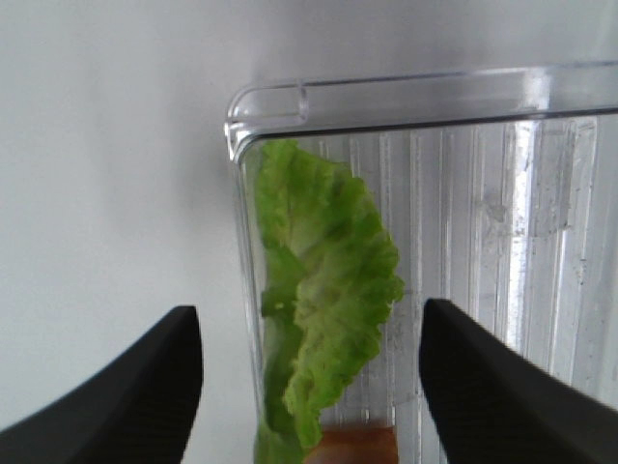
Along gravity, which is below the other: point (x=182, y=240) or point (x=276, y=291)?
point (x=182, y=240)

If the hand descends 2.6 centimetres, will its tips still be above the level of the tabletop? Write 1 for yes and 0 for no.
1

